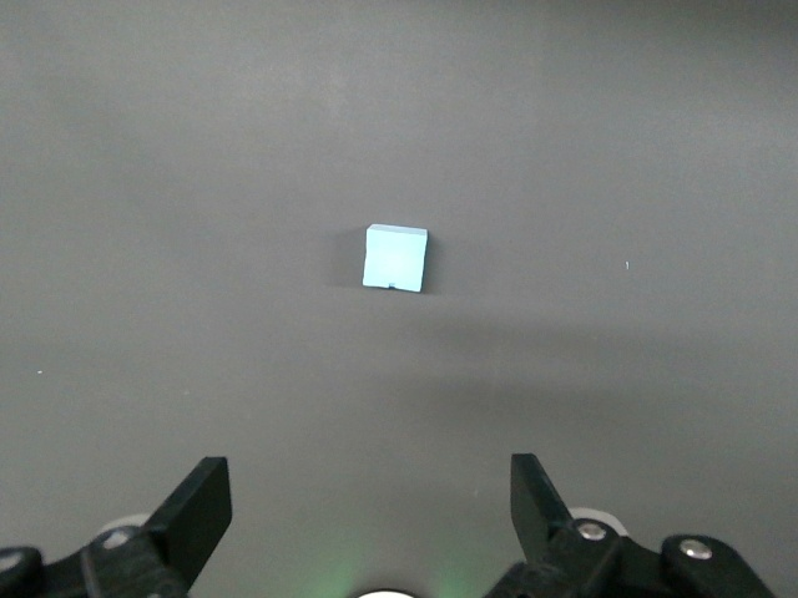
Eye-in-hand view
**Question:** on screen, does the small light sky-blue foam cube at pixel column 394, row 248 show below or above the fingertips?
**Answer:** above

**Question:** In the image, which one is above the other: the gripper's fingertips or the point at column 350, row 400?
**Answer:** the point at column 350, row 400

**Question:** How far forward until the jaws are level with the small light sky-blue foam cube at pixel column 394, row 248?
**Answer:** 36 cm

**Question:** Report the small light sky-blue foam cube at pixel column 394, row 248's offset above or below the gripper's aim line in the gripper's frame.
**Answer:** up by 9 cm

